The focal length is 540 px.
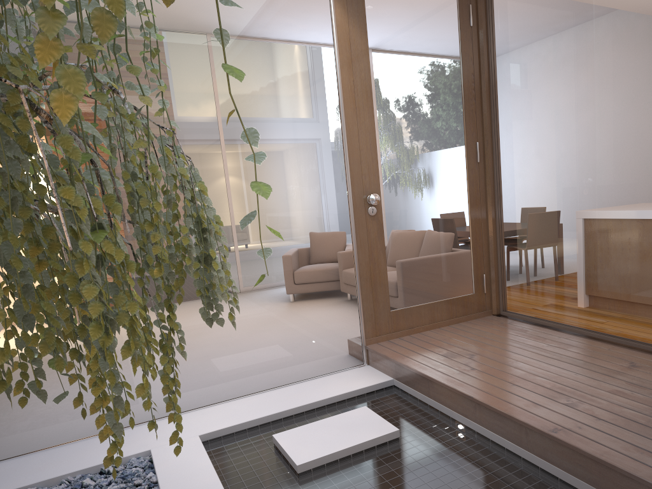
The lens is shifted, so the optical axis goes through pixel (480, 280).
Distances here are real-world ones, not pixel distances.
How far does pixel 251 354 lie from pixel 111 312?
2.62 metres

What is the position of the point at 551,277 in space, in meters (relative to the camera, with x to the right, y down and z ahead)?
(0.51, -0.02, 3.71)

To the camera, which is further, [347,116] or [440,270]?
[440,270]

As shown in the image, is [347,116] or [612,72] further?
[347,116]

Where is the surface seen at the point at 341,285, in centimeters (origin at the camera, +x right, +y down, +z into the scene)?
(-88, 3, 349)

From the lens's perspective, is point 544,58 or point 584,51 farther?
point 544,58

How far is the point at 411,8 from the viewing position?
3.56 metres

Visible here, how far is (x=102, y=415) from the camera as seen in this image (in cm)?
101

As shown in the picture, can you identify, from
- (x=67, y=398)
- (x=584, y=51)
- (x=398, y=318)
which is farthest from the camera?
(x=398, y=318)

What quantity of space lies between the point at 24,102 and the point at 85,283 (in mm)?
227

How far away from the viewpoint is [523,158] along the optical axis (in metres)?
3.77

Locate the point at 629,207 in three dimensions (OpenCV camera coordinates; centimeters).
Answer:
(87, -42, 308)

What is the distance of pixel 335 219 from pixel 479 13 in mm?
1820

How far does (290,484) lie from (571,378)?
1405mm

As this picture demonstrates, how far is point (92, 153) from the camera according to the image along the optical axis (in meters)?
0.76

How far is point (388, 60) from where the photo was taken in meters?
3.51

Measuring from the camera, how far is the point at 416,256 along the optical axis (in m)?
3.79

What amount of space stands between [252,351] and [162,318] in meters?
2.16

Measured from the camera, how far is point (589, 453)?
1.99m

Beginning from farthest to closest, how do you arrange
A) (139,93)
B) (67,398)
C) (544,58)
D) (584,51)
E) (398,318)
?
(398,318), (544,58), (584,51), (67,398), (139,93)

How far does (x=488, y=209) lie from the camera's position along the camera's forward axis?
4.07 meters

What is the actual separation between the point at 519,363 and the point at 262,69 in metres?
2.25

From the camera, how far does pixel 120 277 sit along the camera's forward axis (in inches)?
29.4
